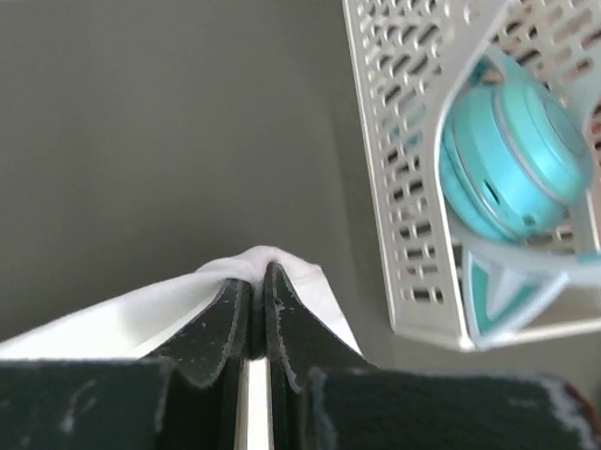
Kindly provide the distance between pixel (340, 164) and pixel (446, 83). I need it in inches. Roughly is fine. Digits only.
4
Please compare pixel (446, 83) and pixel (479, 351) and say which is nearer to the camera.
pixel (446, 83)
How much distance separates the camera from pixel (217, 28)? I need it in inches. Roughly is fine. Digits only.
12
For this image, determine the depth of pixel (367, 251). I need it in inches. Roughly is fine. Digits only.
12
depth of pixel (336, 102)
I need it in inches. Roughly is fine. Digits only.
13
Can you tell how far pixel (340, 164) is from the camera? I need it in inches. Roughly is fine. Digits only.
12
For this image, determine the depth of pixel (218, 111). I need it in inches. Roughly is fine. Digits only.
12
